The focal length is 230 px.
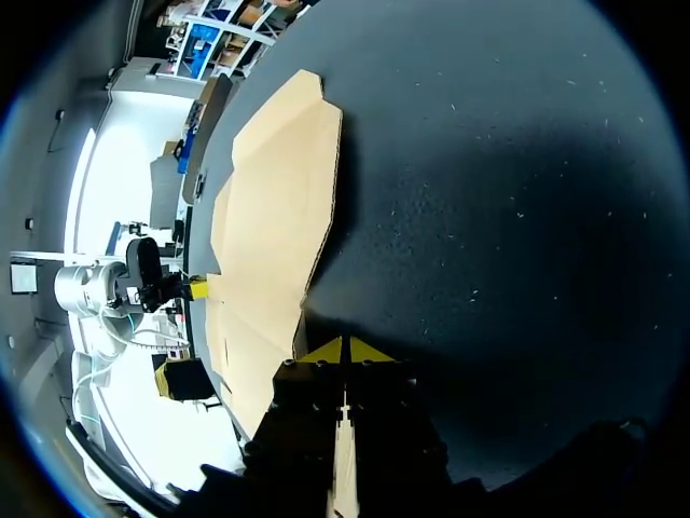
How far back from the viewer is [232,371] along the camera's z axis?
24.4 cm

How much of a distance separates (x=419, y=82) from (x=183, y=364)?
9.056 ft

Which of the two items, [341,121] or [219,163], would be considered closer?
[341,121]

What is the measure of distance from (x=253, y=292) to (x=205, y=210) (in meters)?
0.355

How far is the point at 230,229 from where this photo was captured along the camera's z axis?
236 mm

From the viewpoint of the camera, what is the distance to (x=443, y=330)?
0.070 meters

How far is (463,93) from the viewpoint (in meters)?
0.063

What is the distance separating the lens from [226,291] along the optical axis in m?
0.239

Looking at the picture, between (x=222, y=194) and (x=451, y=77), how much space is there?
0.305 metres

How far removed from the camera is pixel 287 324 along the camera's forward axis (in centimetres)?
14.1

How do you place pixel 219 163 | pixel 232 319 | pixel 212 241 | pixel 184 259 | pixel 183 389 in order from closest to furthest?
pixel 232 319 → pixel 212 241 → pixel 219 163 → pixel 184 259 → pixel 183 389

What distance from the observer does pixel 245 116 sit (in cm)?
27.3

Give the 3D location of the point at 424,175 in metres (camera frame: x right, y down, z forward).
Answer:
(0.029, -0.031, 0.077)

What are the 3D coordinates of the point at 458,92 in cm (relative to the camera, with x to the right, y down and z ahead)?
(4.4, -6.6, 6.4)

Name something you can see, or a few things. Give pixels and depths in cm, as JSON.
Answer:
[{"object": "cardboard", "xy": [275, 216], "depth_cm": 15.3}]

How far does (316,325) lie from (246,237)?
0.121 meters

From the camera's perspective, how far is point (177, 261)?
1.091 metres

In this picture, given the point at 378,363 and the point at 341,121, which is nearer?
the point at 378,363
